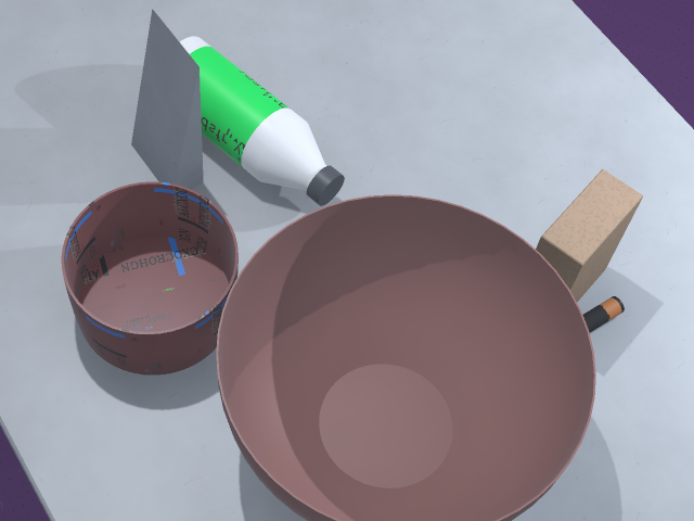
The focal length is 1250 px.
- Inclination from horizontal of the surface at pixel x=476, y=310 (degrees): 52
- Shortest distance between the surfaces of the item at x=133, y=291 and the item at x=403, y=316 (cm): 2.0
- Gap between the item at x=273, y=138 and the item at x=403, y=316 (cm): 7.5
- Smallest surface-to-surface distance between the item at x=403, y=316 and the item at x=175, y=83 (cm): 13.0
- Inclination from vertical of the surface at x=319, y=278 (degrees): 31
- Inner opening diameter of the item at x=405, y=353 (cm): 24.1
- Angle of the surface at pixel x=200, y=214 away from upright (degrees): 1
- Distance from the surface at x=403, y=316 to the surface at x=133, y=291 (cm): 20.7
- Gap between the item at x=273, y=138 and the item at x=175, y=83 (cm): 0.8
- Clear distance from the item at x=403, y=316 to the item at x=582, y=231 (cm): 2.0
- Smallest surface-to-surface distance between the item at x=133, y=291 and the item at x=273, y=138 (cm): 6.4
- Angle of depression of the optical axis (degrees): 59
